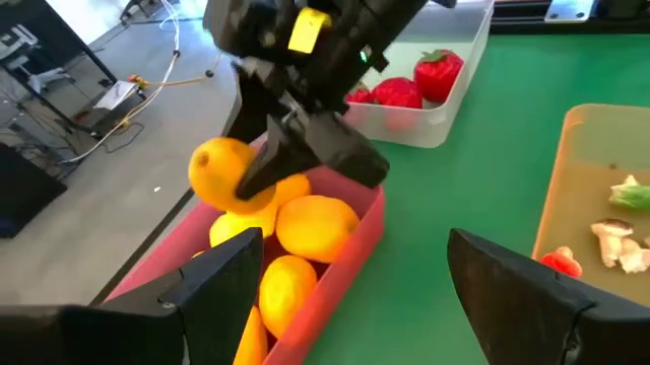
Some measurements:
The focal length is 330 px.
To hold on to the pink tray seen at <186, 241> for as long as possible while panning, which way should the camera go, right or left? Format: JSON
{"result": "left"}
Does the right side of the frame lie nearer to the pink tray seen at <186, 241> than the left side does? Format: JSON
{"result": "no"}
